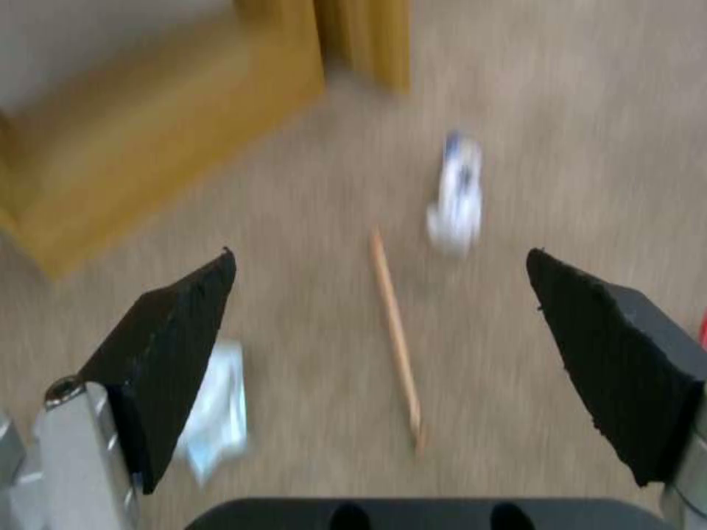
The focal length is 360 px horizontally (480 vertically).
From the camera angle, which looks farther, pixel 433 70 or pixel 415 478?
pixel 433 70

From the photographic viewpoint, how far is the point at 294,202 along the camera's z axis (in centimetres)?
56.1

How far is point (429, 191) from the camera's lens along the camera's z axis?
52.5 centimetres

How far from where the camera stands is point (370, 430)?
1.200 ft

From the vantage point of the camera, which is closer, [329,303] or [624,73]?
[329,303]

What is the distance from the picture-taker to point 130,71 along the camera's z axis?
0.691 meters

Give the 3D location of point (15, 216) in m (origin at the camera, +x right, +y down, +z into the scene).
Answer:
(-0.500, -0.050, 0.517)

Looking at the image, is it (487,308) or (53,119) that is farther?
(53,119)

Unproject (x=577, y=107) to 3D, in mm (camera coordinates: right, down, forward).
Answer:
(359, -188, 571)

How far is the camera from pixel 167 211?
600 mm

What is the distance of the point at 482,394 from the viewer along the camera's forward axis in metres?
0.365

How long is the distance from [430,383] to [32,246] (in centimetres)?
61.3

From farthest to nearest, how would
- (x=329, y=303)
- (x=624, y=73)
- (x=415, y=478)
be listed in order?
(x=624, y=73)
(x=329, y=303)
(x=415, y=478)

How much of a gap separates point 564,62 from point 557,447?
1.768 feet

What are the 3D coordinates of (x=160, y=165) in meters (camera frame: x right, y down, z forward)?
(-0.341, -0.127, 0.619)

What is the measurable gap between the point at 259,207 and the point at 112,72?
418 mm

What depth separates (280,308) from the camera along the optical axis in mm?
461

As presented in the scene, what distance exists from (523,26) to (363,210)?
0.493 m

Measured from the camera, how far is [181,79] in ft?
2.111

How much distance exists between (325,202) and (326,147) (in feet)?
0.354

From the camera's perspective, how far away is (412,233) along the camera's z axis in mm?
489

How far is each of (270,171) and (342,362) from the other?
0.314 metres

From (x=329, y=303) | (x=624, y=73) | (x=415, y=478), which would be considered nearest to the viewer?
(x=415, y=478)
